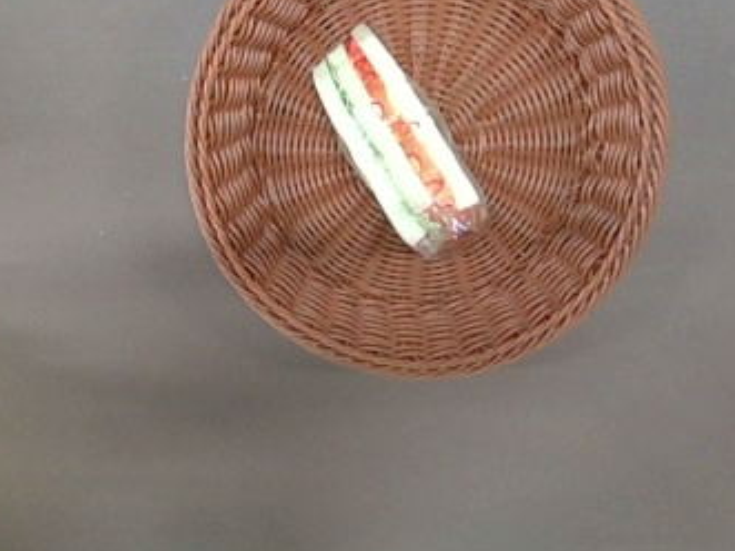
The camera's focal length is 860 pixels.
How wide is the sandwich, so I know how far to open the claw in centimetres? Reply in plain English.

To fit around the sandwich, the fingers should spread 5.4 cm.

